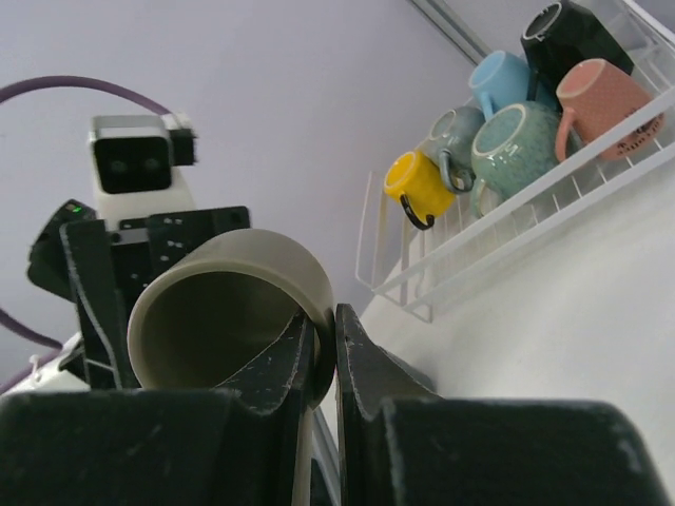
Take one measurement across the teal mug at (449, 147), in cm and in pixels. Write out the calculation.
Actual size ≈ 10.8 cm
Opposite edges: (443, 183), (457, 108)
Size in the image = √((457 − 443)² + (183 − 108)²) = 76 px
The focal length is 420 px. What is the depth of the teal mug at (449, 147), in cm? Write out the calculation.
Depth = focal length × actual size / size in the image = 420 × 10.8 / 76 = 59.7 cm
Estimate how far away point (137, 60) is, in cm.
63.3
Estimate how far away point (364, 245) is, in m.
0.668
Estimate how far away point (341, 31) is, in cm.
70.0
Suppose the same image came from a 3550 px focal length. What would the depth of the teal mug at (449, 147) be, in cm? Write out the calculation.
Depth = focal length × actual size / size in the image = 3550 × 10.8 / 76 = 504.5 cm
